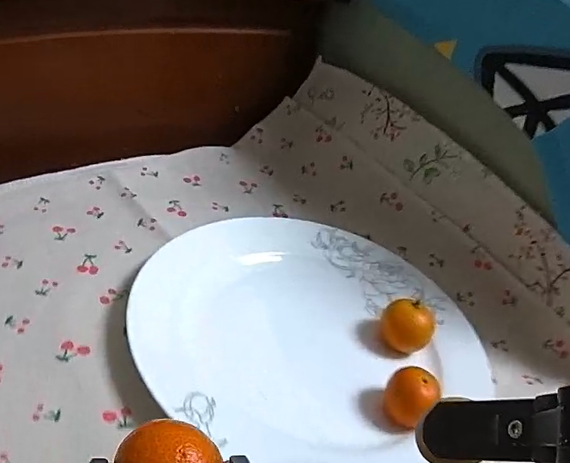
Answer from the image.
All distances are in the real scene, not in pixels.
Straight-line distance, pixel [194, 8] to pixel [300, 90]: 4.7 inches.
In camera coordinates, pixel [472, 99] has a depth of 14.5 inches.
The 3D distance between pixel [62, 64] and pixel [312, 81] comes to 8.1 inches.
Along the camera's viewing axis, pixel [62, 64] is 14.2 inches out.
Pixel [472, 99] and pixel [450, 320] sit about 5.9 inches from each other.
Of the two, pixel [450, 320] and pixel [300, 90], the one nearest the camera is pixel [450, 320].
